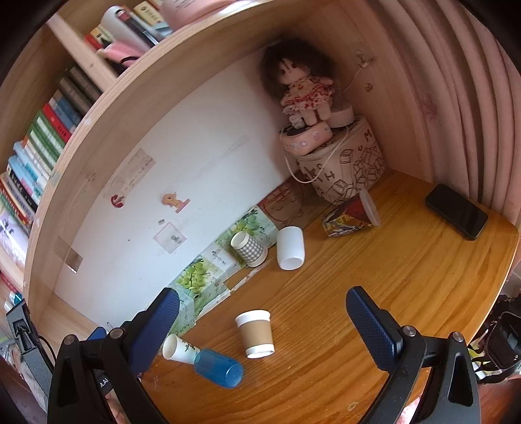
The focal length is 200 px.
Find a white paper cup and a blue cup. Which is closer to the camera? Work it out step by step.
White paper cup: pixel (290, 239), depth ≈ 45.0 cm
Blue cup: pixel (212, 365), depth ≈ 32.8 cm
Compare the depths: 32.8 < 45.0
Closer: blue cup
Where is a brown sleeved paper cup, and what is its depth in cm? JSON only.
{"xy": [254, 324], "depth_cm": 34.7}
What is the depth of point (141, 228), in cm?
46.5
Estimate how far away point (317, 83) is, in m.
0.330
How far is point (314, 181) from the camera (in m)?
0.486
